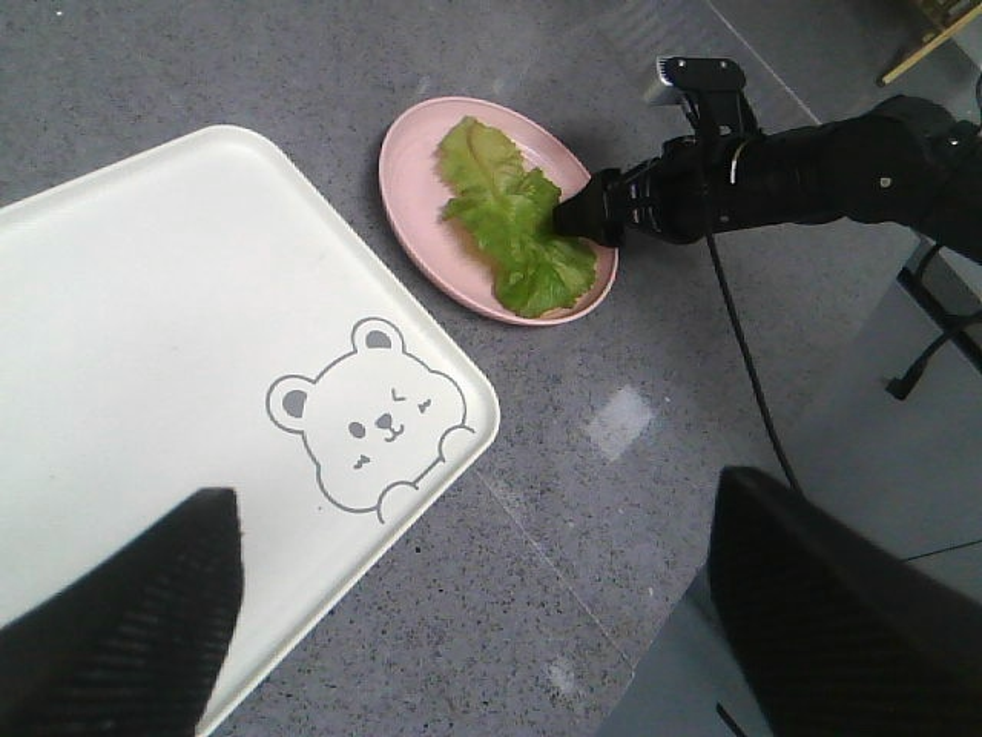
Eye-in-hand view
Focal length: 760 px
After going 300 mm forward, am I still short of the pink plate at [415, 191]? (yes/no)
Yes
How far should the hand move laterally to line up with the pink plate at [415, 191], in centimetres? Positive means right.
-3.4
